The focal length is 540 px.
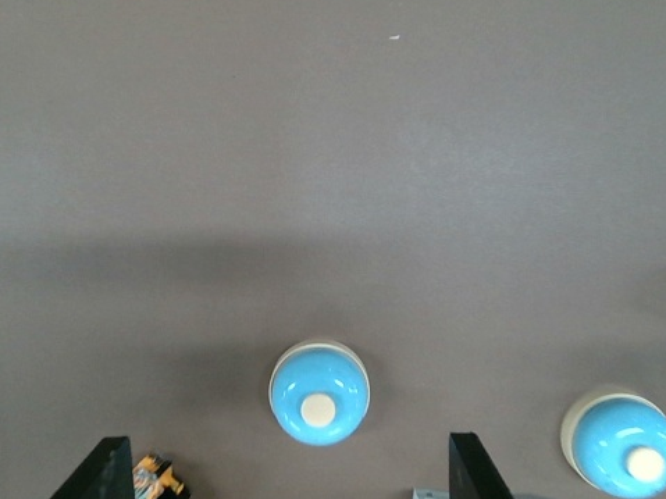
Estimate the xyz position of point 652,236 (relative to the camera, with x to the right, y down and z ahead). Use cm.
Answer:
(20.0, -0.8, 33.7)

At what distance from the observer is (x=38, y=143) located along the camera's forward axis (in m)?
0.34

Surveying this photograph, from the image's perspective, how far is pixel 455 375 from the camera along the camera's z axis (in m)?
0.35

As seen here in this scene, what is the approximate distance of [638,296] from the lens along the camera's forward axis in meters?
0.34

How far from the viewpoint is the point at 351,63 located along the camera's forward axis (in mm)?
336

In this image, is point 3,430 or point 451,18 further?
point 3,430

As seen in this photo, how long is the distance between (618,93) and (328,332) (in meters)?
0.23

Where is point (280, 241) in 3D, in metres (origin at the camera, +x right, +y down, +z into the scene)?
(-0.034, -0.005, 0.344)

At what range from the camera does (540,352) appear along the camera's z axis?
344 millimetres

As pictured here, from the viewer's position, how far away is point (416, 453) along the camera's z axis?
35.1 cm

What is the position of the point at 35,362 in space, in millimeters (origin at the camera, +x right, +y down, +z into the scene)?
(-198, 75, 353)

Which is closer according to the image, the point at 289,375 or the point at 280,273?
the point at 289,375

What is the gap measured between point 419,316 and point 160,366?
172 millimetres

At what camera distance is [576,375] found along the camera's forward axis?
34.4cm

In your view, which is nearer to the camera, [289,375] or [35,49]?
[289,375]

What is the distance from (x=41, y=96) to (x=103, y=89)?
4.2cm

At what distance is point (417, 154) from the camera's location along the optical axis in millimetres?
338

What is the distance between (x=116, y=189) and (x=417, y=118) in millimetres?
198

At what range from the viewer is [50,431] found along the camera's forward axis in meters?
0.36

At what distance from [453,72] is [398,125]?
0.155ft

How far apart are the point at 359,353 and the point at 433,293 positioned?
6.1 centimetres
